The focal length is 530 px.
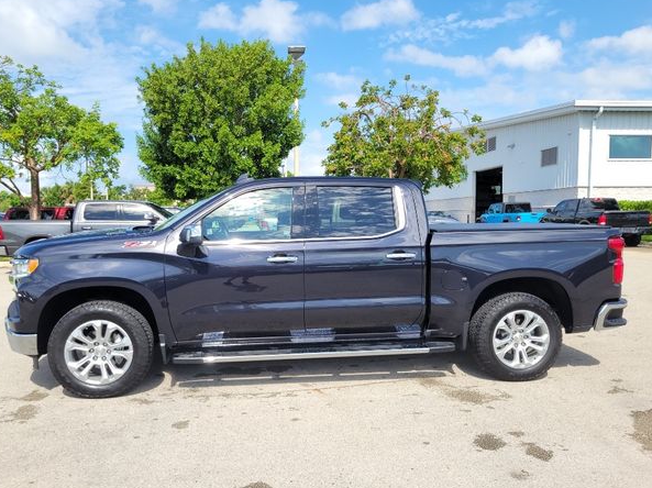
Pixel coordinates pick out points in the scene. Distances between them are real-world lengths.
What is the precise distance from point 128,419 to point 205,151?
51.4 ft

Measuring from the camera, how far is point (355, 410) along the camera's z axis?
168 inches

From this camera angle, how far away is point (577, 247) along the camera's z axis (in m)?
4.96

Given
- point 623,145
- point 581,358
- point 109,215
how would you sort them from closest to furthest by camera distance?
point 581,358 → point 109,215 → point 623,145

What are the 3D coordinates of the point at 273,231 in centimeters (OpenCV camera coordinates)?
(-47, -11, 472)

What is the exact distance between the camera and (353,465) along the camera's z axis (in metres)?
3.37

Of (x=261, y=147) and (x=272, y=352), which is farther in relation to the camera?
(x=261, y=147)

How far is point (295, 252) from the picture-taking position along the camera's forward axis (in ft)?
15.2

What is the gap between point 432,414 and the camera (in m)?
4.18

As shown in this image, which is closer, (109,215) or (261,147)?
(109,215)

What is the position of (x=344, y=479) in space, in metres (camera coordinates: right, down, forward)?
(0.11, 1.41, 3.19)

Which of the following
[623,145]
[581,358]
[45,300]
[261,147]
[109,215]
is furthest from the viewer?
[623,145]

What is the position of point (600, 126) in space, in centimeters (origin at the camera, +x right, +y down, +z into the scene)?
(1416, -603, 2779)

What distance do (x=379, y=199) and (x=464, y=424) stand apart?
6.87 feet

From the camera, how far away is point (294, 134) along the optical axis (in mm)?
20083

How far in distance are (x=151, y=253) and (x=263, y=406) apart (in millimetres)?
1591

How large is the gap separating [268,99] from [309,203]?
15.2 meters

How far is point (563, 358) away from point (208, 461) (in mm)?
4015

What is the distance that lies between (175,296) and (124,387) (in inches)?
35.5

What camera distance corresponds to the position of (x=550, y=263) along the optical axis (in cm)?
490

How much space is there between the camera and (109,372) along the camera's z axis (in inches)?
179

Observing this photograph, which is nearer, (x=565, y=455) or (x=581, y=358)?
(x=565, y=455)

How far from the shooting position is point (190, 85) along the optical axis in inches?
755
